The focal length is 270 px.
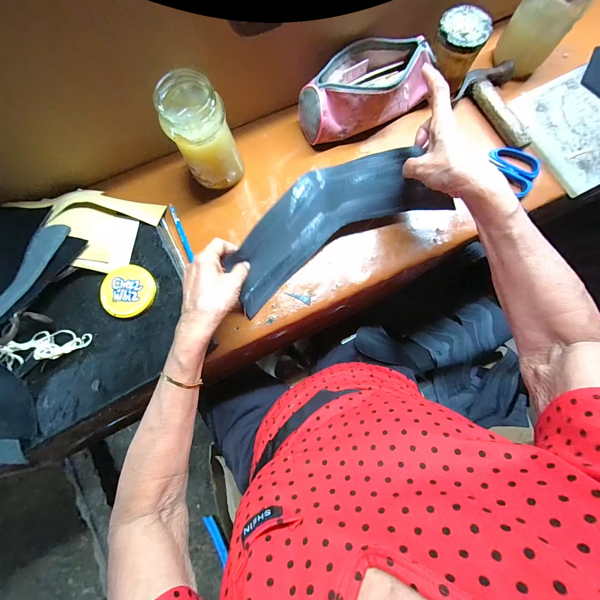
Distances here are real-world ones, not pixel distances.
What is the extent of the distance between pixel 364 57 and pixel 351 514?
0.56 metres

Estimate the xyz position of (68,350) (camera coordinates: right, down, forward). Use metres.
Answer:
(-0.302, 0.066, 0.347)

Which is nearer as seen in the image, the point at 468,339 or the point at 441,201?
the point at 441,201

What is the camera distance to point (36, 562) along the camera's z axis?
41.76 inches

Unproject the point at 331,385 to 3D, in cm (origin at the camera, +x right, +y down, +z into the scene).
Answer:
(4.5, 12.2, 38.2)

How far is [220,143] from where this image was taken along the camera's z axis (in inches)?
13.38

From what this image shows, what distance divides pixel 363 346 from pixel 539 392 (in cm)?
23.5

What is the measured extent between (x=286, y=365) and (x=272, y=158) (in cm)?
65.6

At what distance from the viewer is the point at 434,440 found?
0.703 ft

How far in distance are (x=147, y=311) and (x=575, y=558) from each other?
1.399 feet

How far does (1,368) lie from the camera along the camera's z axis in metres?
0.34

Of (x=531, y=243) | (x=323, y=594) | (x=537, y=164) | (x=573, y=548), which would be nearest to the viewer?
(x=573, y=548)

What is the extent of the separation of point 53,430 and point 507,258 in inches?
22.55

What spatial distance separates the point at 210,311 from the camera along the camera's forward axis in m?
0.28

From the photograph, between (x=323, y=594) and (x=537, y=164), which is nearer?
(x=323, y=594)

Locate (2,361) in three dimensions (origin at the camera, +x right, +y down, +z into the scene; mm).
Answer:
(-382, 79, 342)

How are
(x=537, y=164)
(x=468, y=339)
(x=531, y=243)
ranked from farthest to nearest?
(x=468, y=339), (x=537, y=164), (x=531, y=243)

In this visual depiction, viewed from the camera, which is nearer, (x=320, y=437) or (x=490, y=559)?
(x=490, y=559)

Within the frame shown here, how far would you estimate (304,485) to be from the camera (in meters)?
0.22

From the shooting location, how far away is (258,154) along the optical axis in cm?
42.6

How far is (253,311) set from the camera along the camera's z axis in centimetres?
37.6

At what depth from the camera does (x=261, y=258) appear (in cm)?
36.9

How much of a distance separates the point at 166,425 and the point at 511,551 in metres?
0.27
